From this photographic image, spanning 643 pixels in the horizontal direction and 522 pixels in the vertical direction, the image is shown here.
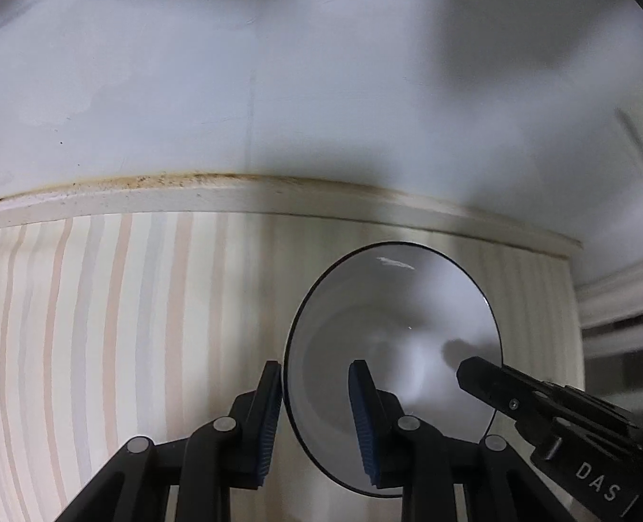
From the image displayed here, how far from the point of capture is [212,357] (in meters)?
0.23

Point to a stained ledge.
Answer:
(217, 194)

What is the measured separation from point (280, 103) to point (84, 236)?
0.774ft

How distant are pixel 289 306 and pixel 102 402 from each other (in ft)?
0.66

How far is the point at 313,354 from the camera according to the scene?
136mm

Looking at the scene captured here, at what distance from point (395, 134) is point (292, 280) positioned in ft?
0.55

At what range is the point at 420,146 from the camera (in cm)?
25.4

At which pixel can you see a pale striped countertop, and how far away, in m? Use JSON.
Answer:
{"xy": [74, 331], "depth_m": 0.196}

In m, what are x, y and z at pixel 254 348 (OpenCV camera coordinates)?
(-0.058, 0.075, 0.241)

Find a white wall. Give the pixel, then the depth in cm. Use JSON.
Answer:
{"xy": [312, 89], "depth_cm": 19.7}

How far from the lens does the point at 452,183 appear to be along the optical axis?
0.990 feet

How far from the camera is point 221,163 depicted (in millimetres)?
263

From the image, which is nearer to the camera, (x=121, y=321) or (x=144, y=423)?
(x=144, y=423)

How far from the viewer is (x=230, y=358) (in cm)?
23.2

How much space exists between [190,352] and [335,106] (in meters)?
0.24

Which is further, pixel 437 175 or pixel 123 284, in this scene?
pixel 437 175

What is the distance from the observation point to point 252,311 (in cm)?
25.3

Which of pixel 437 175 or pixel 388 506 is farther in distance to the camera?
pixel 437 175

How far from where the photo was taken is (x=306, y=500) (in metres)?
0.20

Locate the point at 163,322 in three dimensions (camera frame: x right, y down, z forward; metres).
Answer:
(-0.140, 0.052, 0.227)

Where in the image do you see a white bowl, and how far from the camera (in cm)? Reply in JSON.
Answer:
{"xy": [388, 312], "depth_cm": 14.4}
